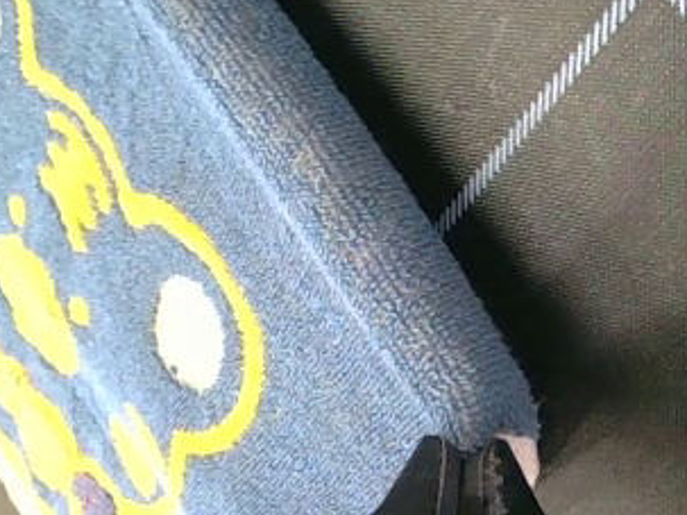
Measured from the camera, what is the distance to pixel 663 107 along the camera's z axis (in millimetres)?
122

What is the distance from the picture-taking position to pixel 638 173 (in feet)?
0.419

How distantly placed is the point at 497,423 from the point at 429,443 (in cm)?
1.3

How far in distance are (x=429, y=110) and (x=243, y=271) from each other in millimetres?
56

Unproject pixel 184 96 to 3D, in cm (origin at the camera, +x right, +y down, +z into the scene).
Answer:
(-3.0, -3.1, 18.4)

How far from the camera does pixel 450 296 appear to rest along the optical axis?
148 mm

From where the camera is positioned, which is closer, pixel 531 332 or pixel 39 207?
pixel 531 332

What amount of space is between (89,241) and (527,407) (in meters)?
0.134

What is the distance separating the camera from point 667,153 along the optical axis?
12.3cm

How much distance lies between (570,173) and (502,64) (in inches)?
0.80

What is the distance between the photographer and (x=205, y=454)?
8.83 inches

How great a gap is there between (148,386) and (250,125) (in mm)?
96

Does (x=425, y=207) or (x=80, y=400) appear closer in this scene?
(x=425, y=207)

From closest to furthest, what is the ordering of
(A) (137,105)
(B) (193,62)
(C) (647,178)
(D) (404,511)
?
1. (D) (404,511)
2. (C) (647,178)
3. (B) (193,62)
4. (A) (137,105)

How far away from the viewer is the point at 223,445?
0.217 meters

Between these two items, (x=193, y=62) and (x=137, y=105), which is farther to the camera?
(x=137, y=105)

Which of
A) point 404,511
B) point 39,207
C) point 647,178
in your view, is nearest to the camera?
point 404,511

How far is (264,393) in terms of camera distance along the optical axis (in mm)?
196

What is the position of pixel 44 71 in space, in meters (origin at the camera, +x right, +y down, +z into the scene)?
(-0.069, -0.043, 0.226)

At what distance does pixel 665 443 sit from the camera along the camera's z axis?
136 mm

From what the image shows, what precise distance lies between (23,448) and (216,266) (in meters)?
0.162

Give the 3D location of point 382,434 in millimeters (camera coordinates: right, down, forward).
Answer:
(7, 33, 166)

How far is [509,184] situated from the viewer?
0.479ft
